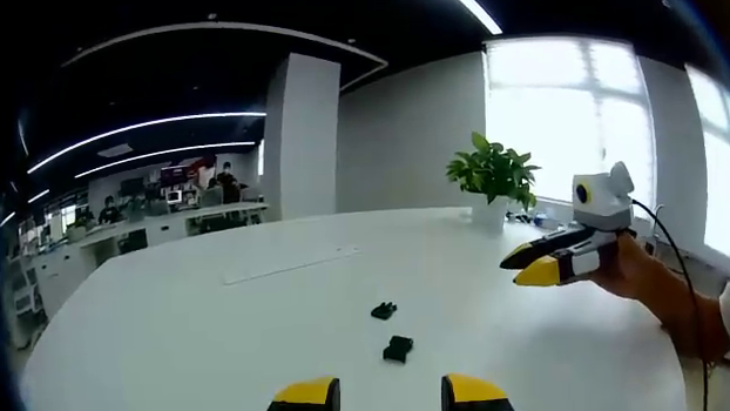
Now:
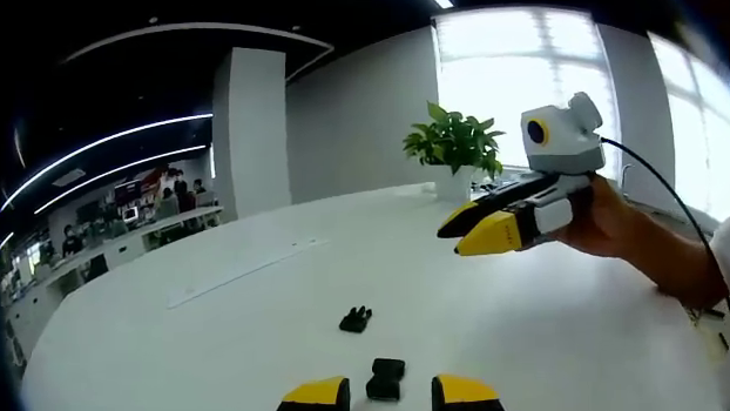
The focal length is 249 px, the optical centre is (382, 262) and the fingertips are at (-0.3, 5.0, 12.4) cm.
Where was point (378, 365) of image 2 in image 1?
[394, 340]
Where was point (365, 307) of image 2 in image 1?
[392, 303]
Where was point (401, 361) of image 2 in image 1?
[411, 339]
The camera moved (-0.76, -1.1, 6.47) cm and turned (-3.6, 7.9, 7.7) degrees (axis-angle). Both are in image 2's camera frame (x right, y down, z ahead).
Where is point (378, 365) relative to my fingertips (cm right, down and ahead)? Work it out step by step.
Same point in image 1: (394, 340)
Lens distortion: too large to triangulate
Depth by eye: about 14.7 cm
Right of the camera: about -0.3 cm
Down from the camera: about 6.5 cm
From the fingertips = (right, down, depth) - fingertips = (-0.3, 6.5, 14.7) - (-0.3, 5.0, 12.4) = (0.0, 1.5, 2.3) cm
If I closed now, would that point be between the fingertips? no
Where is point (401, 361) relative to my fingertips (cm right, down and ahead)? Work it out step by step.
Same point in image 1: (411, 339)
Lens distortion: small
With the camera's turn undone = (411, 339) rotated by (3.6, -7.9, -7.7) degrees = (385, 319)
Parallax in y = 319 - 361 = -42 px
Pixels from centre = 319 - 262 = 57 px
Depth = (focal length * move down - pixels from centre * move ahead) / parallax = (249 * (-1.1) - 57 * 6.47) / (-42) = (-273.9 - 368.79) / (-42) = -642.69 / (-42) = 15.3 cm
Right of the camera: about 1.3 cm
Down from the camera: about 6.4 cm
From the fingertips = (right, down, depth) - fingertips = (1.3, 6.4, 15.3) - (-0.3, 5.0, 12.4) = (1.6, 1.4, 2.9) cm
If I closed now, would that point be between the fingertips? no
